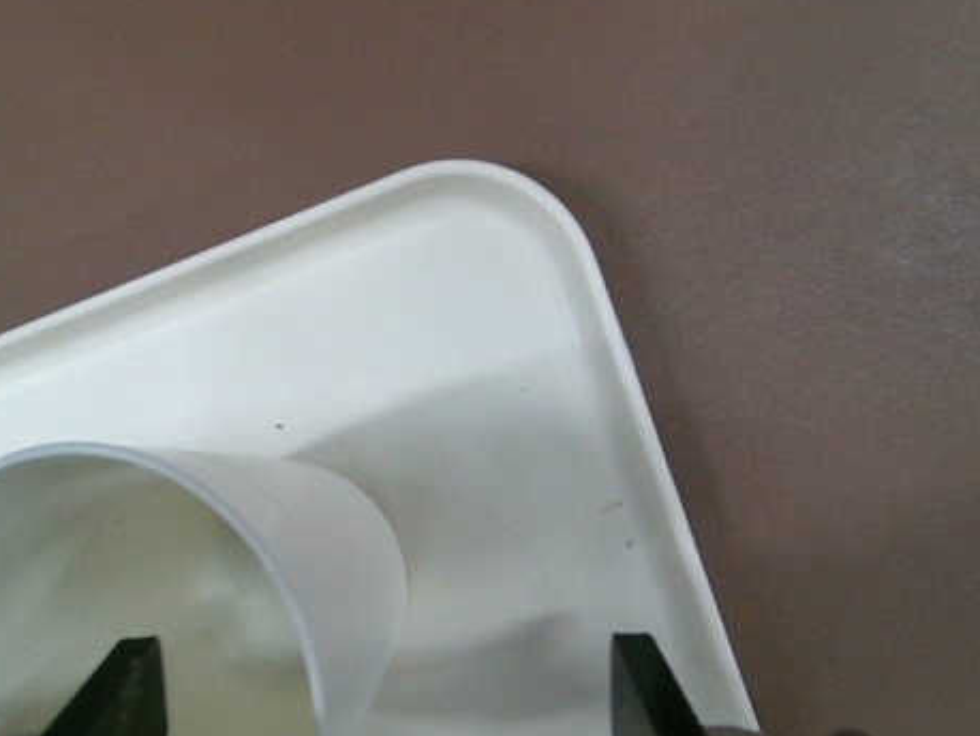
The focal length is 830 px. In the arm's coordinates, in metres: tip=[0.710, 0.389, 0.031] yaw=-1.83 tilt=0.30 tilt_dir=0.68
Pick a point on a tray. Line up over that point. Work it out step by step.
Tray: pixel (478, 307)
Going straight down, the gripper lands at: (385, 653)
Error right in the picture ≈ 0.015 m
Error up in the picture ≈ 0.071 m
Picture right, in the arm's axes = (cos(yaw), sin(yaw)) = (cos(-1.83), sin(-1.83)) = (-0.256, -0.967)
Picture up, in the arm's axes = (-sin(yaw), cos(yaw)) = (0.967, -0.256)
Move = error right · picture right + error up · picture up = 0.015 · (-0.256, -0.967) + 0.071 · (0.967, -0.256) = (0.065, -0.033) m
Goal = tip + move = (0.710, 0.389) + (0.065, -0.033) = (0.775, 0.356) m
Length of the move = √(0.065² + (-0.033)²) = 0.073 m
Lined up before the move (within 0.02 m)? 0.073 ≥ 0.02, so no
